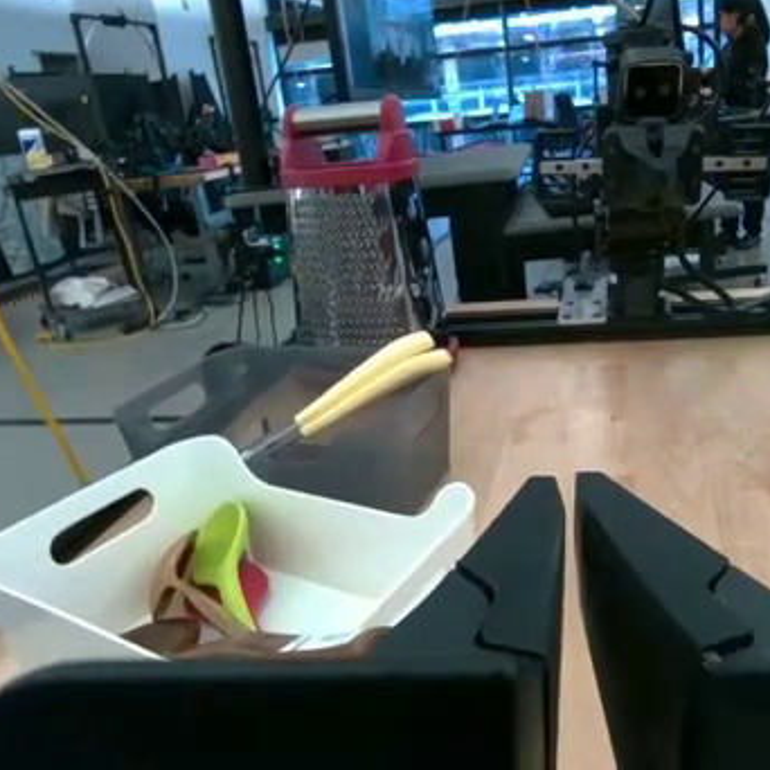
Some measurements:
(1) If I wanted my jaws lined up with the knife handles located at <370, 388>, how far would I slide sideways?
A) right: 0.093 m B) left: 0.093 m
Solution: B) left: 0.093 m
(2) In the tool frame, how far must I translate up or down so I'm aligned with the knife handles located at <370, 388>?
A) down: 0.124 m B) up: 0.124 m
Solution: A) down: 0.124 m
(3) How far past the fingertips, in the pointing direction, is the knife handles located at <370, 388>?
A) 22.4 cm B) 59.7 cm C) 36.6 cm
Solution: C) 36.6 cm
